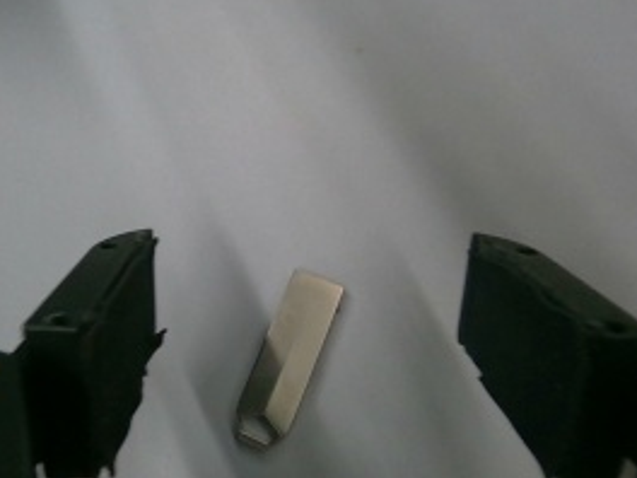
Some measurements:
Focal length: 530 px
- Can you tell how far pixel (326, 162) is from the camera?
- 13.3 cm
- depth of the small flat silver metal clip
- 11.5 cm
